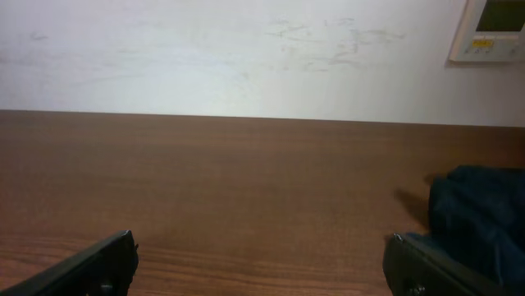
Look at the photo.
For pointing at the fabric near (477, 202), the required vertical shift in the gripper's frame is down.
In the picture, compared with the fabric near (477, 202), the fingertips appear lower.
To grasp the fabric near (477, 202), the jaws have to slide right.
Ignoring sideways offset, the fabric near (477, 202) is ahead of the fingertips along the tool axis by 17.6cm.
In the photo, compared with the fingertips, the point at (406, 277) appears lower.
